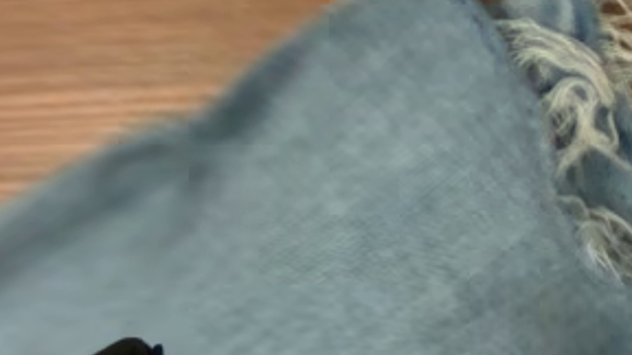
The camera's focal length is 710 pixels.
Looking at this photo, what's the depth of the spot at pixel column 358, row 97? 182 millimeters.
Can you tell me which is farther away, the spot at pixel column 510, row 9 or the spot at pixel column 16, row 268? The spot at pixel column 16, row 268.
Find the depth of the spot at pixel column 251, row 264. 191 millimeters.
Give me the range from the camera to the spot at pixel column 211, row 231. 198 millimeters.
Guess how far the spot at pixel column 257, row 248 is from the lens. 191 millimeters.
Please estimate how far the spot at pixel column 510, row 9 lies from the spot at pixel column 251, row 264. 92 millimeters.
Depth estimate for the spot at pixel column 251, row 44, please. 199 millimeters.
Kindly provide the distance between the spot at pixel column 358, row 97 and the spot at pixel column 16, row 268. 113 millimeters.
